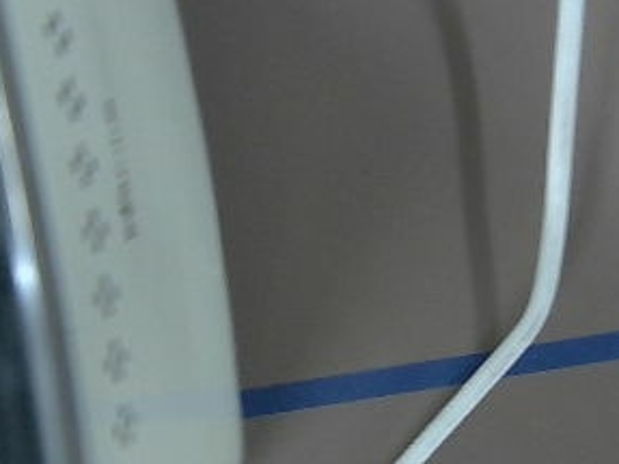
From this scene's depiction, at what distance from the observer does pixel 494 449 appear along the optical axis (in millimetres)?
350

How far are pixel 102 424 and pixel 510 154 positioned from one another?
193 mm

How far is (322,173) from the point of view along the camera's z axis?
354 mm

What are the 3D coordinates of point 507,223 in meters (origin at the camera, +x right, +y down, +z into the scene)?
(0.070, -0.003, 0.347)

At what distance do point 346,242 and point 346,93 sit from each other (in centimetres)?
5.2

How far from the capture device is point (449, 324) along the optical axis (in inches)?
13.79

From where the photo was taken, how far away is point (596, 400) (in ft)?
1.135

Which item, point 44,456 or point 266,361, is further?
point 266,361

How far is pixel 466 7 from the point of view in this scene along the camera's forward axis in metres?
0.347

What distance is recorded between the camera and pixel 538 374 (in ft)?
1.142

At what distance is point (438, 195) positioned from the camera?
1.147 ft

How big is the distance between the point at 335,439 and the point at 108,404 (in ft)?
0.520

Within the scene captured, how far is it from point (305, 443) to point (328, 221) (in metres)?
0.079

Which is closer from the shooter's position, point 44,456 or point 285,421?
point 44,456

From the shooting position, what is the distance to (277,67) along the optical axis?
354 mm

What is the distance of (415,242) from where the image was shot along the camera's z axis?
0.351 m

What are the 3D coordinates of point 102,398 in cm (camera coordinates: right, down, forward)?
(-4.0, 3.3, 20.5)

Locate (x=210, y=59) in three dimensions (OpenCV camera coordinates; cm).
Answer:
(-3.4, -6.0, 35.6)

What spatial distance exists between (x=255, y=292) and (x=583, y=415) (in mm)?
124

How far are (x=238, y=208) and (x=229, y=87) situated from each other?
42 mm
